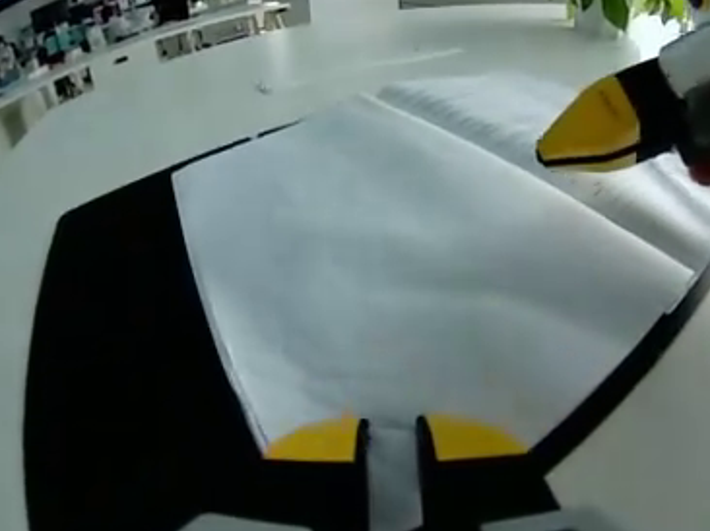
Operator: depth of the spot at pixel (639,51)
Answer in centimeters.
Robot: Approx. 53.5 cm
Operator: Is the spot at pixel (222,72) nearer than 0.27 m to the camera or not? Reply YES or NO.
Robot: NO
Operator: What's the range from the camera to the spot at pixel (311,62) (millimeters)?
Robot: Approx. 531 mm
